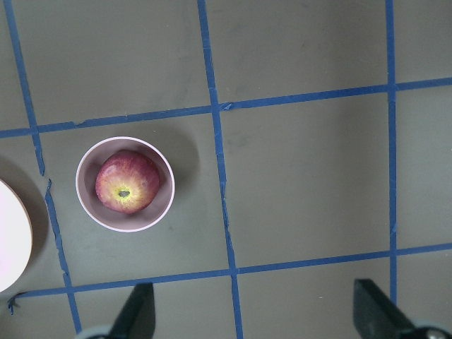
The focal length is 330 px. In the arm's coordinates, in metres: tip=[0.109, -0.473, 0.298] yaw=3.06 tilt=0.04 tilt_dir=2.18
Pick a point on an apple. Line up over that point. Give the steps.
Apple: at (128, 180)
Where the gripper would land: (232, 184)
Offset right in the image ~ -0.122 m
Offset up in the image ~ 0.021 m
Image right, in the arm's axes = (cos(yaw), sin(yaw)) = (cos(3.06), sin(3.06)) = (-0.997, 0.082)
Image up, in the arm's axes = (-sin(yaw), cos(yaw)) = (-0.082, -0.997)
Move = offset right * image right + offset up * image up = -0.122 * (-0.997, 0.082) + 0.021 * (-0.082, -0.997) = (0.120, -0.031) m
Goal = tip + move = (0.109, -0.473) + (0.120, -0.031) = (0.229, -0.504) m
Distance to move = sqrt(0.120**2 + (-0.031)**2) = 0.124 m
Lined up before moving (within 0.02 m)? 0.124 >= 0.02, so no
